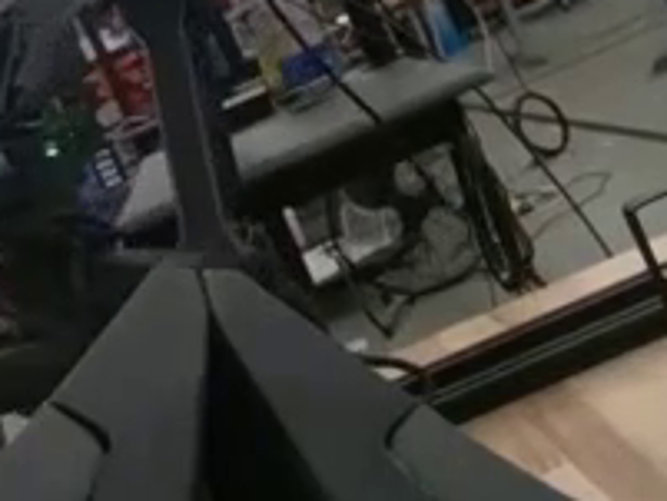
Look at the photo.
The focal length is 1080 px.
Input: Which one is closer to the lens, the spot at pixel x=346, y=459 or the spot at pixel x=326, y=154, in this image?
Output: the spot at pixel x=346, y=459
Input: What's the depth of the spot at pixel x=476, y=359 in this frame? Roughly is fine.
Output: 34 inches
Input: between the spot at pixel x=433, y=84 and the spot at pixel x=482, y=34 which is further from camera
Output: the spot at pixel x=482, y=34
